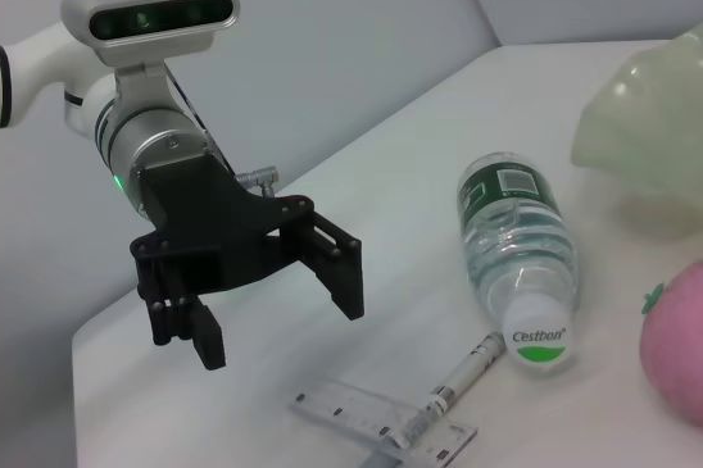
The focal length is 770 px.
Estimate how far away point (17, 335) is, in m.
0.815
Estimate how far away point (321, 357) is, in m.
0.511
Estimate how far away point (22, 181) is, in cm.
79.8
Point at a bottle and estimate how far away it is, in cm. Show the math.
Location: (517, 244)
Endpoints: (470, 281), (573, 242)
Span in pixels = sqrt((573 - 470)^2 + (281 - 242)^2) = 110 px
Physical span ≈ 5.8 cm
Depth = focal length * physical span / span in pixels = 770 * 5.8 / 110 = 40.6 cm
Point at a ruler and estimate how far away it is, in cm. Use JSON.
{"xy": [376, 422], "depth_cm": 40.7}
